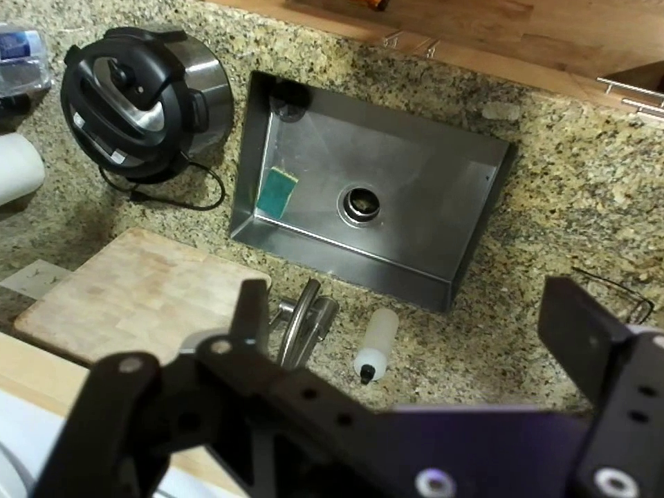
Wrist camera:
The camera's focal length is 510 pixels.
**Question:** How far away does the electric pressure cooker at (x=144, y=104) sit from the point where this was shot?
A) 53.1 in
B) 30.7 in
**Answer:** B

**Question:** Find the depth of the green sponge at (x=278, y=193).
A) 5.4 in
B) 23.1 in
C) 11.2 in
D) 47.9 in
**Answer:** D

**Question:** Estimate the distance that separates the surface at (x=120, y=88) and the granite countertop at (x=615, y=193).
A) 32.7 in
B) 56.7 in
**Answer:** A

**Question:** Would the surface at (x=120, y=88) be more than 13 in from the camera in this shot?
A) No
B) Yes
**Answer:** B

